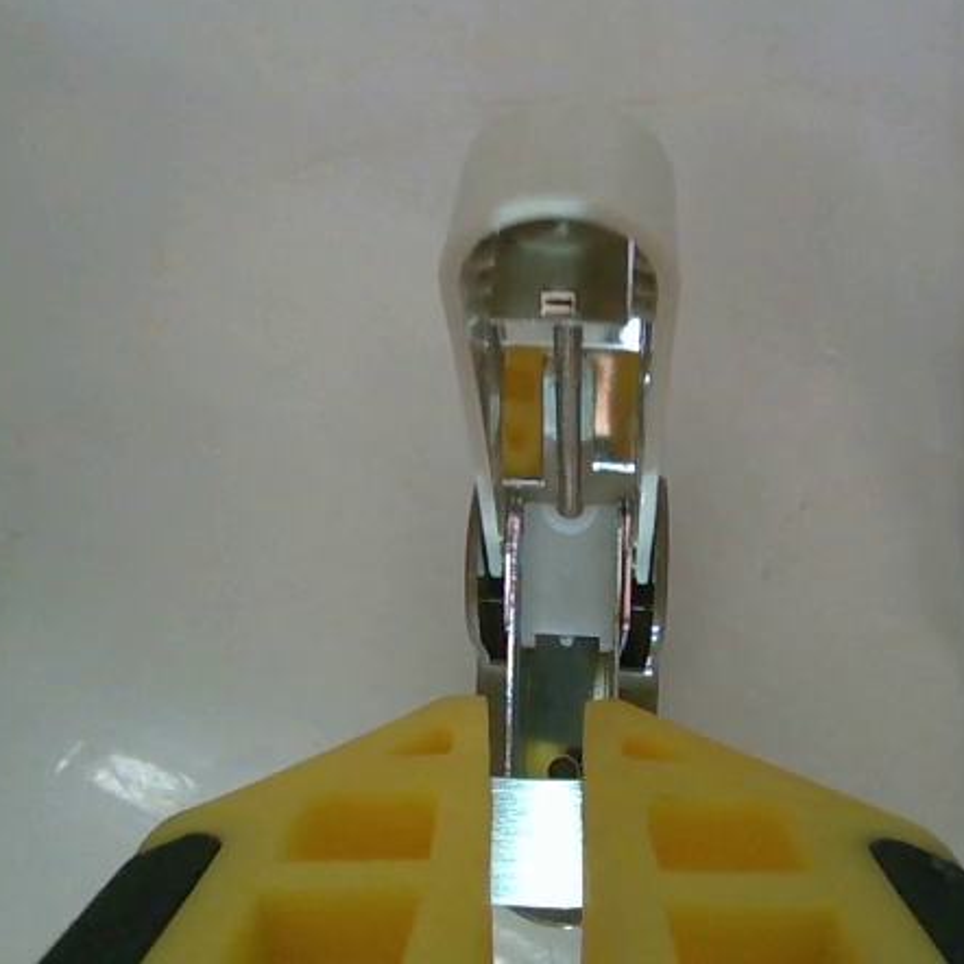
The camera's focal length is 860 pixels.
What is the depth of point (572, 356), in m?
0.09
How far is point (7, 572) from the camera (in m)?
0.14
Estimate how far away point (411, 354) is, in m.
0.14
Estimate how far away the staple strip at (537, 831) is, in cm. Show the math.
Physical span: about 1.3 cm
Edge pixels: (537, 779), (537, 910)
Apparent span = 910 - 779 = 131 px
Distance = focal length * physical span / apparent span = 860 * 1.3 / 131 = 8.5 cm
